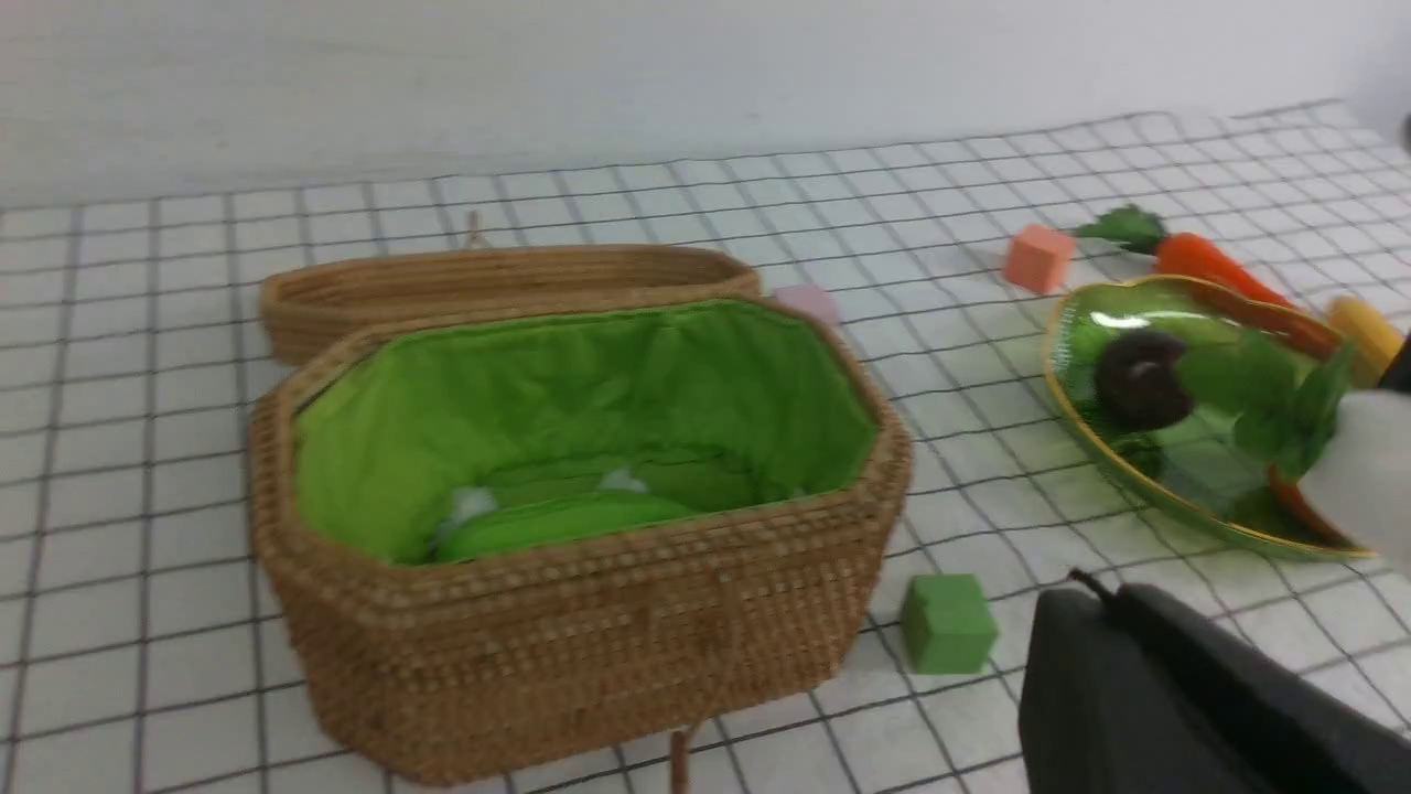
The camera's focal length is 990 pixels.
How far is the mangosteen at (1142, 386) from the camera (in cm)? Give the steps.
Physical size ≈ 6.2 cm
Endpoints: (1135, 331), (1149, 431)
Apparent size = √((1149 − 1135)² + (431 − 331)²) = 101 px
Distance from the camera = focal length × physical size ÷ apparent size = 990 × 6.2 ÷ 101 = 60.8 cm
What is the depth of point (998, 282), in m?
0.779
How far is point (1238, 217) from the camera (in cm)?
90.2
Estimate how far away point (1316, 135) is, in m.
1.062
